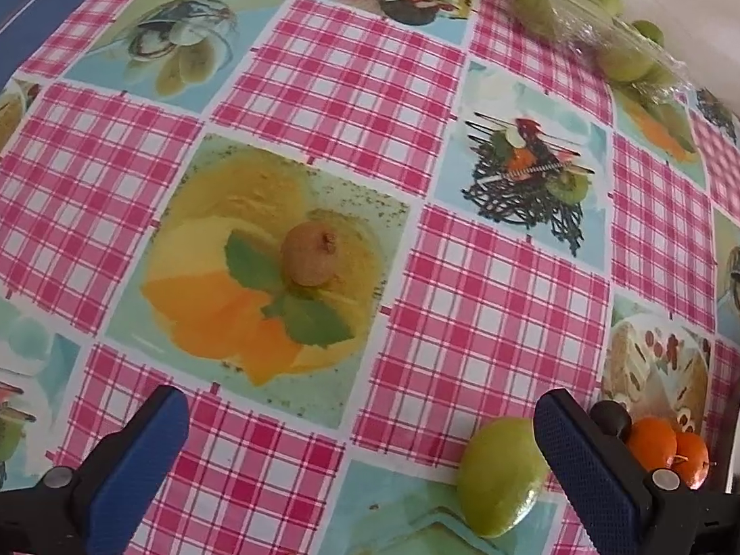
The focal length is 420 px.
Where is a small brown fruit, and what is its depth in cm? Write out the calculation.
Position in the image: (309, 256)
Edge pixels: (309, 220), (309, 287)
Apparent span = 287 − 220 = 67 px
Physical span ≈ 2.7 cm
Distance from the camera = focal length × physical span / apparent span = 420 × 2.7 / 67 = 16.9 cm
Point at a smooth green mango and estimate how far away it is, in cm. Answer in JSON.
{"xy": [500, 476], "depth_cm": 13.9}
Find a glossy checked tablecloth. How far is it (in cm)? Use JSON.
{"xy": [487, 305], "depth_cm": 19.4}
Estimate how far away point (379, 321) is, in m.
0.183
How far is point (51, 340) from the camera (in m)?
0.152
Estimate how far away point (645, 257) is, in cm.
22.4
